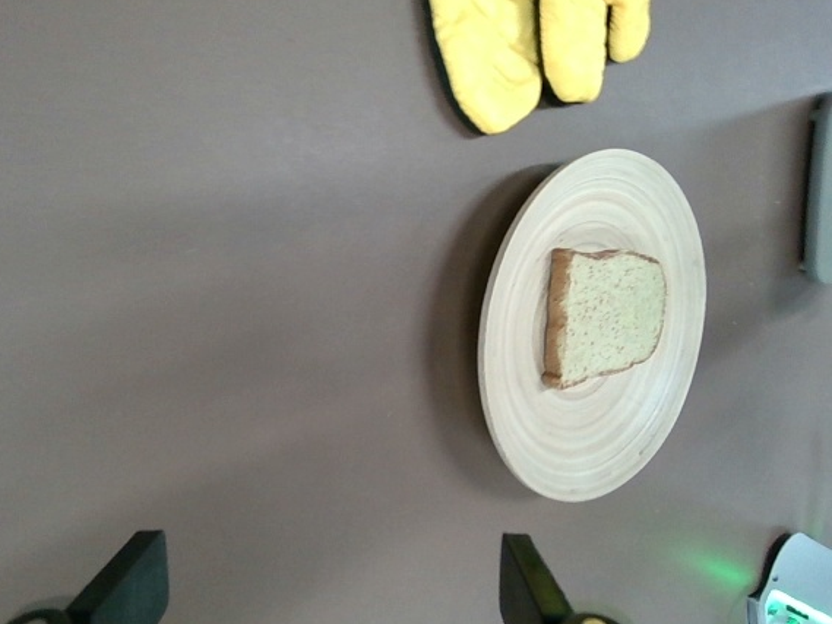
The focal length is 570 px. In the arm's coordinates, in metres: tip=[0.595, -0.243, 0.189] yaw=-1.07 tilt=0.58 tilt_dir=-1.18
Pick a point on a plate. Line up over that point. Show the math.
Plate: pixel (540, 421)
Going straight down, the gripper lands at: (166, 423)
Offset right in the image: about 0.299 m
Offset up in the image: about -0.045 m
Image right, in the arm's axes = (cos(yaw), sin(yaw)) = (cos(-1.07), sin(-1.07)) = (0.480, -0.877)
Image up, in the arm's axes = (-sin(yaw), cos(yaw)) = (0.877, 0.480)
Move = offset right * image right + offset up * image up = 0.299 * (0.480, -0.877) + (-0.045) * (0.877, 0.480) = (0.104, -0.284) m
Goal = tip + move = (0.595, -0.243) + (0.104, -0.284) = (0.699, -0.527) m
Length of the move = sqrt(0.104^2 + (-0.284)^2) = 0.302 m
Already lined up (within 0.02 m)? 0.302 >= 0.02, so no
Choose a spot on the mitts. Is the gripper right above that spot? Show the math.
Mitts: pixel (524, 47)
Going straight down, the gripper lands at: (166, 423)
Offset right in the image: about 0.265 m
Offset up in the image: about 0.245 m
Image right, in the arm's axes = (cos(yaw), sin(yaw)) = (cos(-1.07), sin(-1.07)) = (0.480, -0.877)
Image up, in the arm's axes = (-sin(yaw), cos(yaw)) = (0.877, 0.480)
Move = offset right * image right + offset up * image up = 0.265 * (0.480, -0.877) + 0.245 * (0.877, 0.480) = (0.342, -0.115) m
Goal = tip + move = (0.595, -0.243) + (0.342, -0.115) = (0.937, -0.358) m
Length of the move = sqrt(0.342^2 + (-0.115)^2) = 0.361 m
Lined up (within 0.02 m)? 0.361 >= 0.02, so no
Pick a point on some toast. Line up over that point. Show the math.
Toast: pixel (606, 314)
Going straight down, the gripper lands at: (166, 423)
Offset right in the image: about 0.363 m
Offset up in the image: about 0.042 m
Image right, in the arm's axes = (cos(yaw), sin(yaw)) = (cos(-1.07), sin(-1.07)) = (0.480, -0.877)
Image up, in the arm's axes = (-sin(yaw), cos(yaw)) = (0.877, 0.480)
Move = offset right * image right + offset up * image up = 0.363 * (0.480, -0.877) + 0.042 * (0.877, 0.480) = (0.211, -0.298) m
Goal = tip + move = (0.595, -0.243) + (0.211, -0.298) = (0.806, -0.541) m
Length of the move = sqrt(0.211^2 + (-0.298)^2) = 0.365 m
Already lined up (within 0.02 m)? 0.365 >= 0.02, so no
